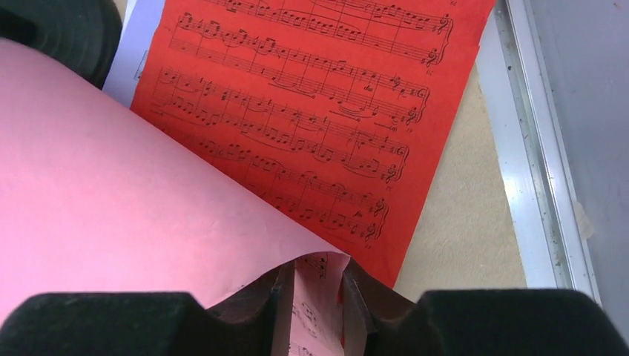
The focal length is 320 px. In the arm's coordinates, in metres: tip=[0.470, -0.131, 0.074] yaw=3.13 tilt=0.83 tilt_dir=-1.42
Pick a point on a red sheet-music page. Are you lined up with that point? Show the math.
Red sheet-music page: pixel (304, 89)
Where the gripper would land if lowered straight down: (315, 261)
Error right in the image ≈ -0.017 m
Error up in the image ≈ 0.101 m
Image right, in the arm's axes = (cos(yaw), sin(yaw)) = (cos(3.13), sin(3.13)) = (-1.000, 0.012)
Image up, in the arm's axes = (-sin(yaw), cos(yaw)) = (-0.012, -1.000)
Move = error right × image right + error up × image up = -0.017 × (-1.000, 0.012) + 0.101 × (-0.012, -1.000) = (0.016, -0.101) m
Goal = tip + move = (0.470, -0.131) + (0.016, -0.101) = (0.486, -0.232) m
Length of the move = √(0.016² + (-0.101)²) = 0.102 m
Lined up (within 0.02 m)? 0.102 ≥ 0.02, so no
